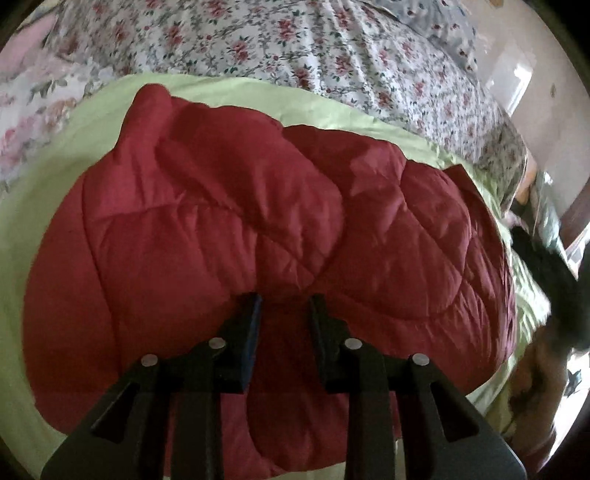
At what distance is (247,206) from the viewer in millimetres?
133

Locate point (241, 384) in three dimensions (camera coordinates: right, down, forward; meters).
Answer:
(-0.014, 0.046, 0.062)

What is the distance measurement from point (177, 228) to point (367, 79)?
0.53m

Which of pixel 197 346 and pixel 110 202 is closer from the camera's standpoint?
pixel 197 346

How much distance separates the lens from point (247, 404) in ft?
0.27

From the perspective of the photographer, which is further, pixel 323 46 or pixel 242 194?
pixel 323 46

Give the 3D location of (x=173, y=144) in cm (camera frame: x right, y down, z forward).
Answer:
(-8.0, -6.9, 13.9)

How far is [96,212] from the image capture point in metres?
0.10

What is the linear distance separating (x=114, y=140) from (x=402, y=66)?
2.063 ft

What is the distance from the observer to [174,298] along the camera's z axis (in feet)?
0.32

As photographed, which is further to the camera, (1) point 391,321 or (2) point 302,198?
(2) point 302,198

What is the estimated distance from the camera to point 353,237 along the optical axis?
0.14m

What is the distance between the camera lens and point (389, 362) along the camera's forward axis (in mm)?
68

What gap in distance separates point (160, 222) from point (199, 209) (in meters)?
0.02

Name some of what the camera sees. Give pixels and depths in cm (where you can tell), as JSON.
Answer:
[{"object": "pale green sheet", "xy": [55, 177]}, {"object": "puffy quilted red jacket", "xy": [236, 236], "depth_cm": 12.2}]

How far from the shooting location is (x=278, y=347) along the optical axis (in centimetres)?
10.0

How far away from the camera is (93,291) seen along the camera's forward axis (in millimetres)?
85

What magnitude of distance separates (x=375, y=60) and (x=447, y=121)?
33.6 centimetres
